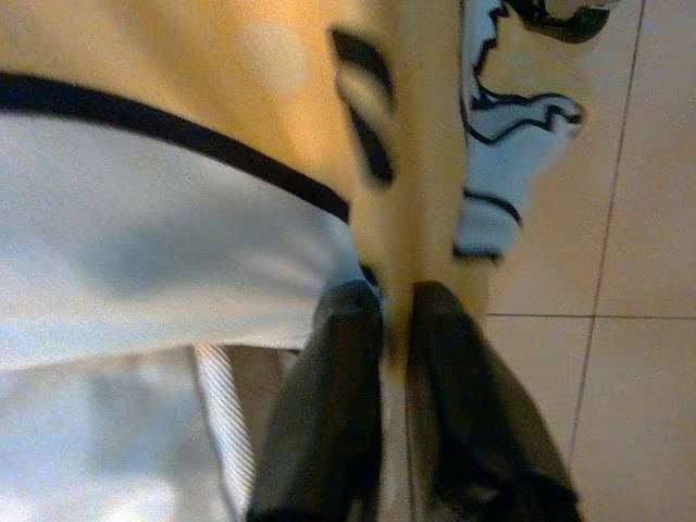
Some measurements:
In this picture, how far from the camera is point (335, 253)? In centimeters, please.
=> 9.6 cm
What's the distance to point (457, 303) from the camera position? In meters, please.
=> 0.079 m
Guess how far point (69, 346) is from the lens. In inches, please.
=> 3.3 in
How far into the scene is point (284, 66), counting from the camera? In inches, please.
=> 3.4 in
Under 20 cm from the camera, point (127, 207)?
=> Yes
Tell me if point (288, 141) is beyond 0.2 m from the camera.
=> No
